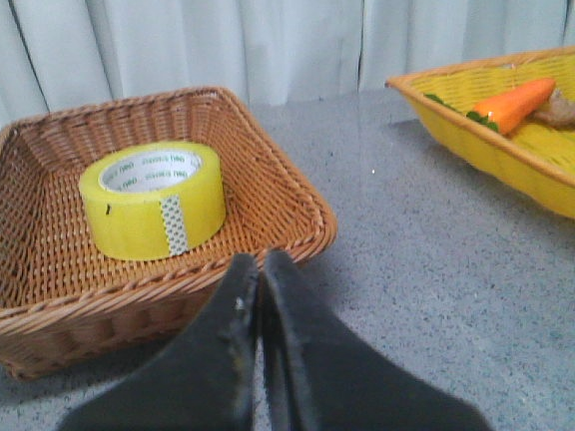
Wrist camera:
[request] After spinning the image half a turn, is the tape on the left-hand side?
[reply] no
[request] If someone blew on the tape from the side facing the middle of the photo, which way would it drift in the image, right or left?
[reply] left
